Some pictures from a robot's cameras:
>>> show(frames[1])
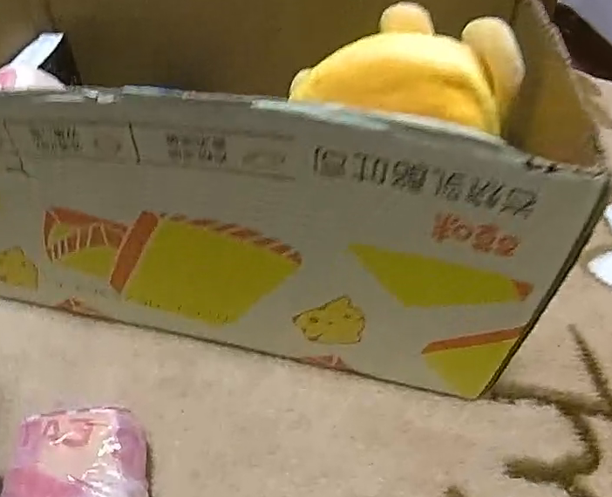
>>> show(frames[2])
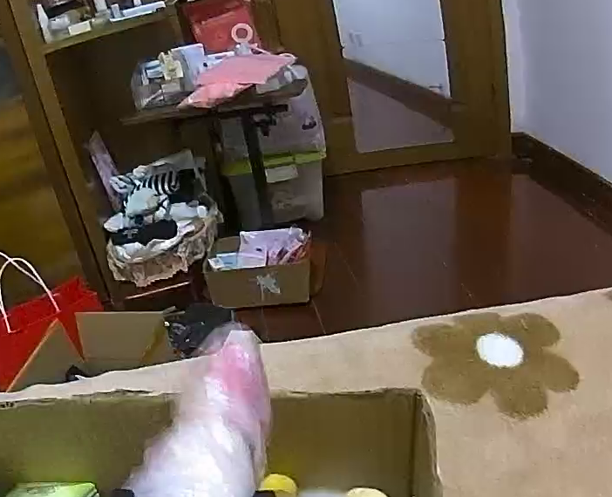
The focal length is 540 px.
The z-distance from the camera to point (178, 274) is one hundred twenty-one centimetres.
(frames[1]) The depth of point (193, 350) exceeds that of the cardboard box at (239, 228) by five centimetres.
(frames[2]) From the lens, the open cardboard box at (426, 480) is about seventeen centimetres away.
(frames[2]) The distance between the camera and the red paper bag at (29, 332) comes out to seventy-eight centimetres.
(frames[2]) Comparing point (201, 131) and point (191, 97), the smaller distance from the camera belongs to point (191, 97).
